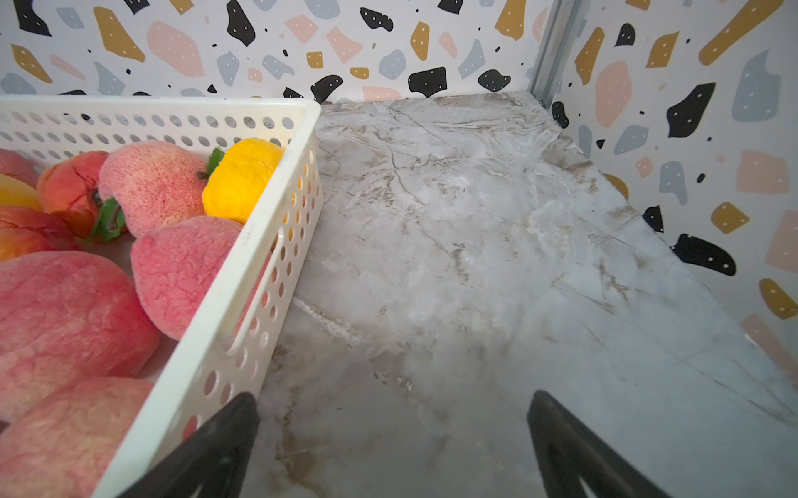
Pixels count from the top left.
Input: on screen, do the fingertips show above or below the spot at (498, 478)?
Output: Above.
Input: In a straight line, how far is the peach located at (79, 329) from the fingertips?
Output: Approximately 14.3 centimeters.
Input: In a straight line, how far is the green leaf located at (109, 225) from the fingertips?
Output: Approximately 23.8 centimeters.
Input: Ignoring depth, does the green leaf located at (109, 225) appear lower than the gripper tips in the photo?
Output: No.
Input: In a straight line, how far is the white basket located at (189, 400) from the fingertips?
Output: Approximately 6.5 centimeters.
